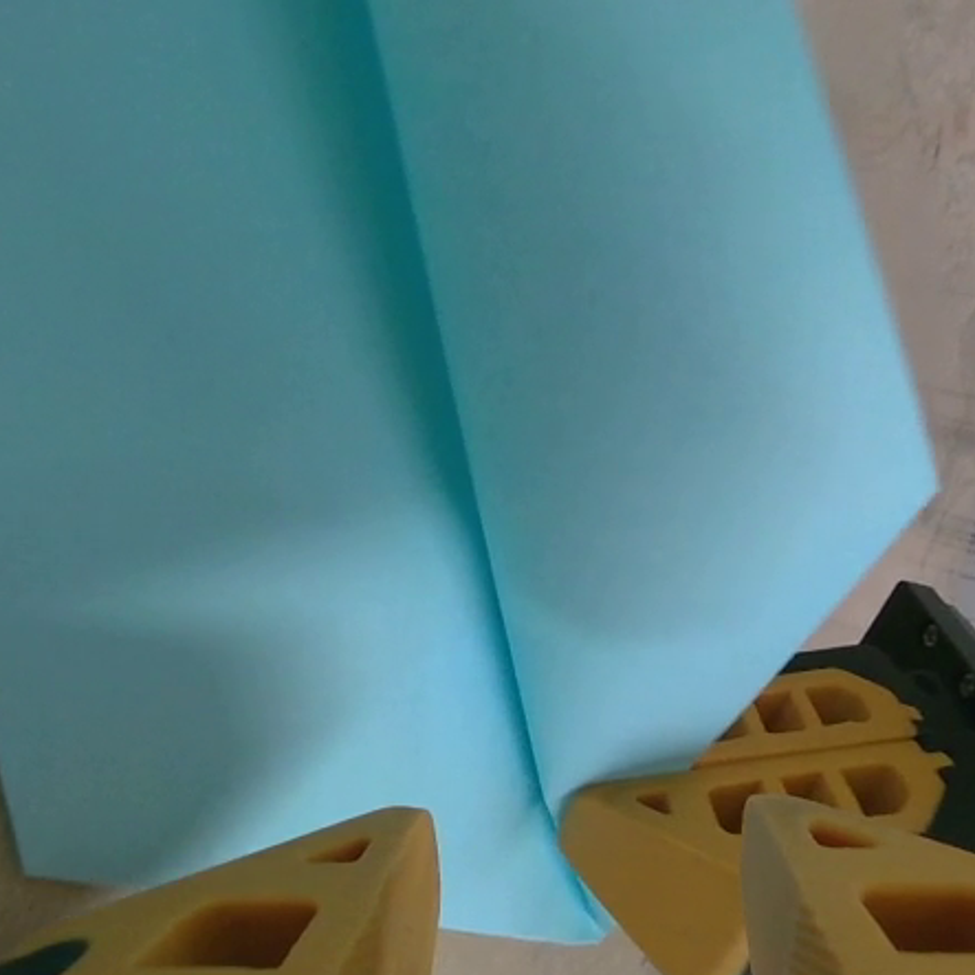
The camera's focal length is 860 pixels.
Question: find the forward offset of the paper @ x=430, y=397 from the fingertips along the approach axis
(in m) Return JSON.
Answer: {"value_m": 0.033}

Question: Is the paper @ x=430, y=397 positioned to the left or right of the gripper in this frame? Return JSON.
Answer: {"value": "left"}

